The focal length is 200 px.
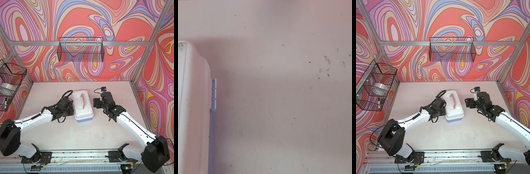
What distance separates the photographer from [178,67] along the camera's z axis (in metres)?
0.221

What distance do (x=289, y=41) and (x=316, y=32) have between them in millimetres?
56

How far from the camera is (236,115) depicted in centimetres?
33.2

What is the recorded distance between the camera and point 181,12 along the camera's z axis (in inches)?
17.88

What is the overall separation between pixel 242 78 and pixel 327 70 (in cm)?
14.7

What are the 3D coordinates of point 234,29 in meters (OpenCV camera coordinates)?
(-0.069, -0.113, 0.423)

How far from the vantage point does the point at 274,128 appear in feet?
1.058

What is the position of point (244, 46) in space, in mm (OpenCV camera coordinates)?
(-46, -75, 402)

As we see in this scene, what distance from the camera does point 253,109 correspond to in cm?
33.7

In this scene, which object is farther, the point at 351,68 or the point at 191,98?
the point at 351,68

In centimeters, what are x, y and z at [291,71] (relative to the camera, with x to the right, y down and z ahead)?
(4.2, -2.6, 37.4)

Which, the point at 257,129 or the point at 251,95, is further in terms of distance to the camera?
the point at 251,95

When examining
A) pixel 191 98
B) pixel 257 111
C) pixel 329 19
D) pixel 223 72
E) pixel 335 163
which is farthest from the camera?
pixel 329 19

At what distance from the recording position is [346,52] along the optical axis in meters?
0.392

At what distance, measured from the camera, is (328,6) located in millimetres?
448

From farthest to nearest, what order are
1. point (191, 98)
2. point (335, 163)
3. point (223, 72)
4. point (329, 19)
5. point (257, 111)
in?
point (329, 19)
point (223, 72)
point (257, 111)
point (335, 163)
point (191, 98)

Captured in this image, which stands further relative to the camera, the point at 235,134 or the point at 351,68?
the point at 351,68

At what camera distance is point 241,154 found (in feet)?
0.990

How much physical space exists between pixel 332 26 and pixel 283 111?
194mm

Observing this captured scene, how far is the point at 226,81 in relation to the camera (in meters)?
0.363

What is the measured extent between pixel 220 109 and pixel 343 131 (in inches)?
7.54

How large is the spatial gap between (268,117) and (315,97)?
0.274 feet

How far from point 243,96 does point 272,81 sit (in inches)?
2.26
